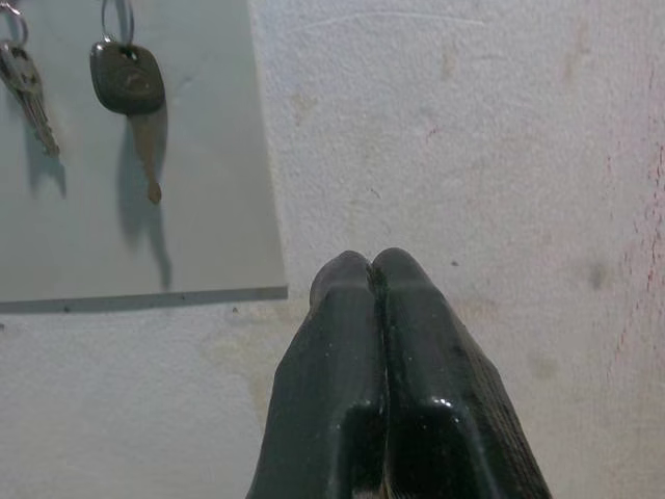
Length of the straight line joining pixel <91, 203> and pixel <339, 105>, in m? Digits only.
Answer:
0.152
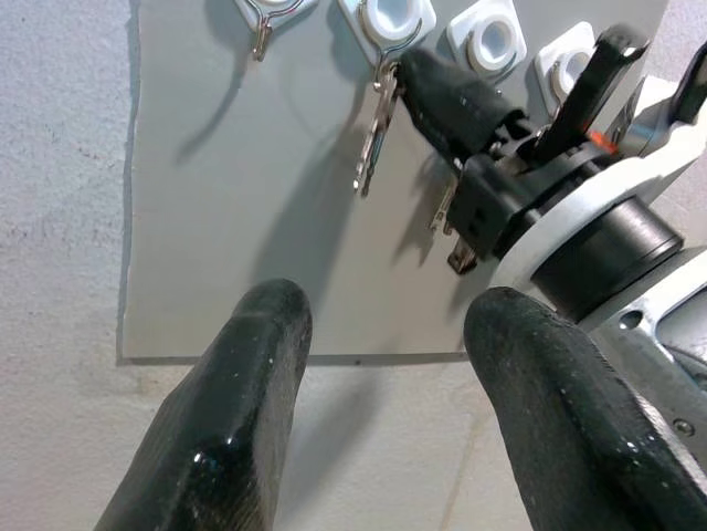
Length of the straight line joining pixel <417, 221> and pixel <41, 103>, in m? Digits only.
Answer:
0.183
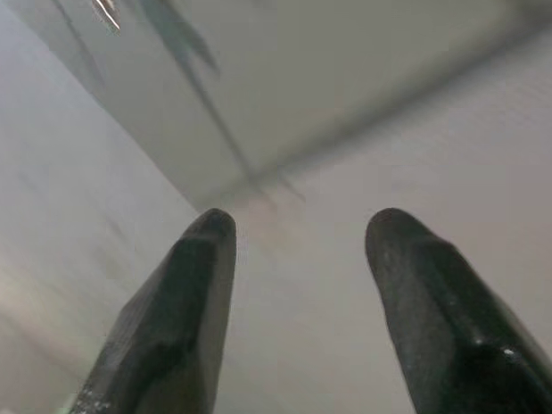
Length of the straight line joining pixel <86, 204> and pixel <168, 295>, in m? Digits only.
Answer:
0.330
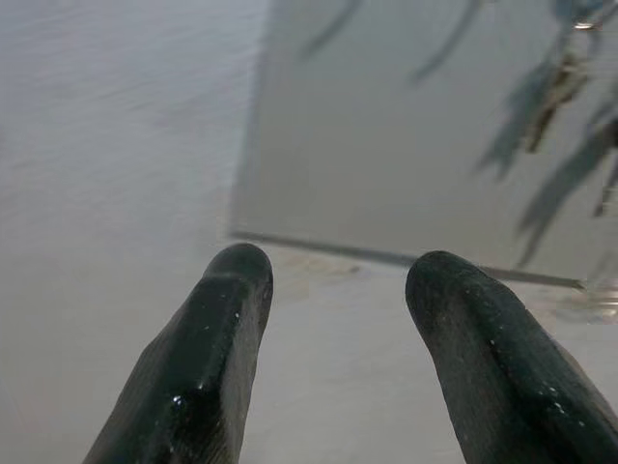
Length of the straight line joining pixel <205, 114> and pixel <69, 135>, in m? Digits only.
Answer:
0.070
